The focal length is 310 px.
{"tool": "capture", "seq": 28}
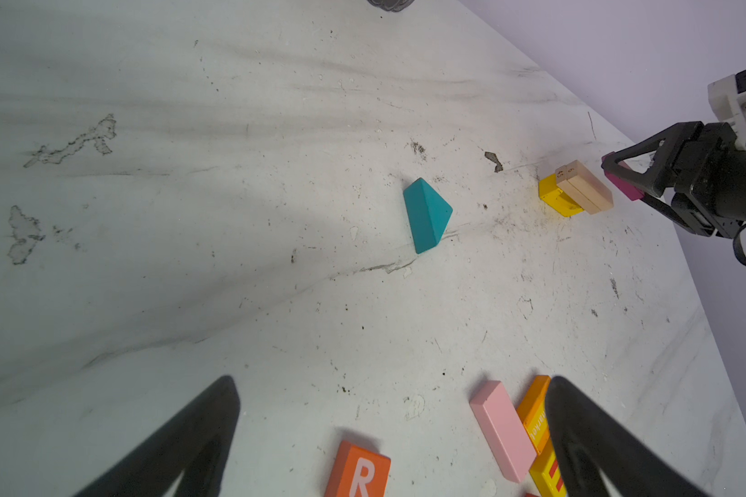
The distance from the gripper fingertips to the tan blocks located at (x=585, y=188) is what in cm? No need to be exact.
Approx. 38 cm.

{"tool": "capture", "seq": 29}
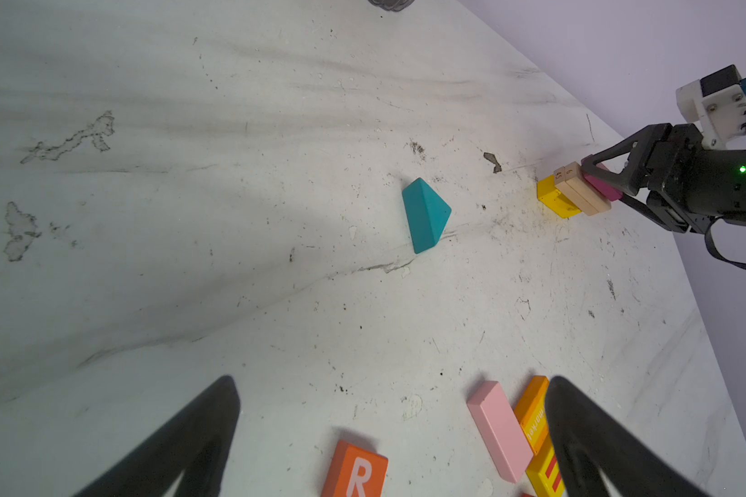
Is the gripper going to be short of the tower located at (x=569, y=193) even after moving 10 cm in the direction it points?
Yep.

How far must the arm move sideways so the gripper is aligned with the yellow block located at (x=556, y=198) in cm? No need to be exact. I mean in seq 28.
Right 22 cm.

